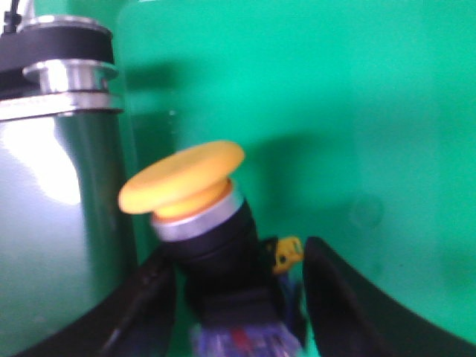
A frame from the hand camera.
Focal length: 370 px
Euclidean distance, fingertips → the button seen at (x=193, y=201) (centimeters)?

3.5 cm

Which way is the metal cylinder seen at (x=53, y=201) from the hand, and how far along each of the hand's axes (centimeters)?

5.7 cm to the left, 2.3 cm up, 0.1 cm forward

